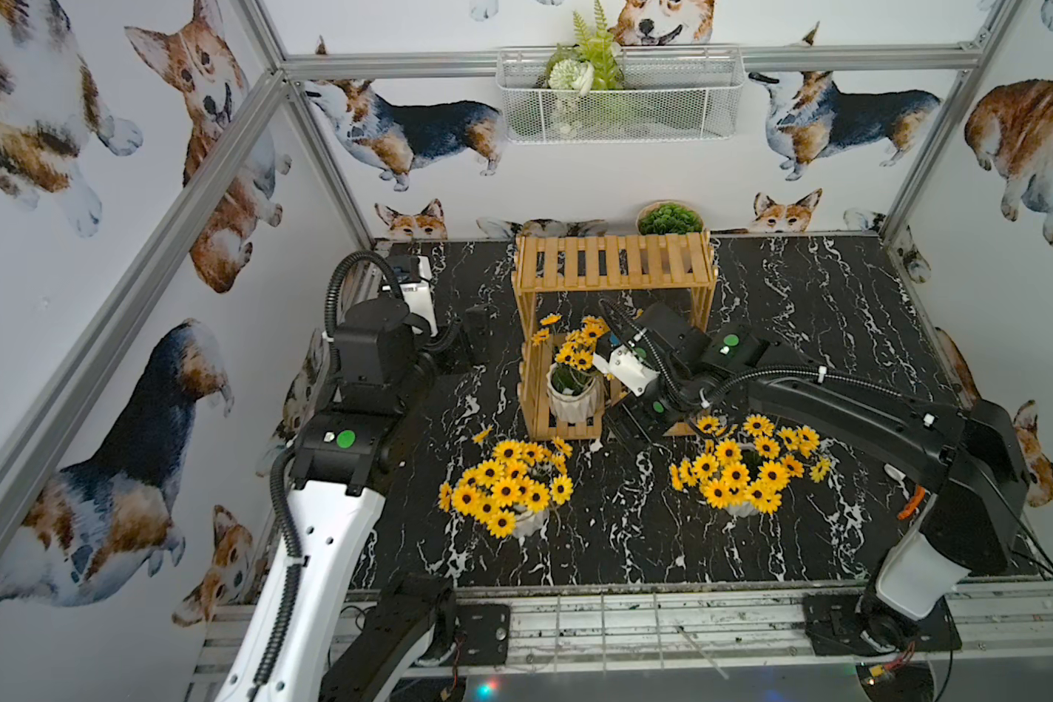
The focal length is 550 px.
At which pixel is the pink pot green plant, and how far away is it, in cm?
(661, 217), 111.1 cm
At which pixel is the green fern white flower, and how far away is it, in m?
(585, 66), 0.828 m
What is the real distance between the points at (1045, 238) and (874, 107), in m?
0.37
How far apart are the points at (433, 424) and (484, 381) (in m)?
0.12
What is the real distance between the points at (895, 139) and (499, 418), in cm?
93.8
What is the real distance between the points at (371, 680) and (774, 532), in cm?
57.6
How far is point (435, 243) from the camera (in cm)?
125.0
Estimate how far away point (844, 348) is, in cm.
105.6
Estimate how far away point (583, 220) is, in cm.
124.7
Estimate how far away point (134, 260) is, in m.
0.64
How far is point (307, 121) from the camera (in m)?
1.00
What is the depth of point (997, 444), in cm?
45.4
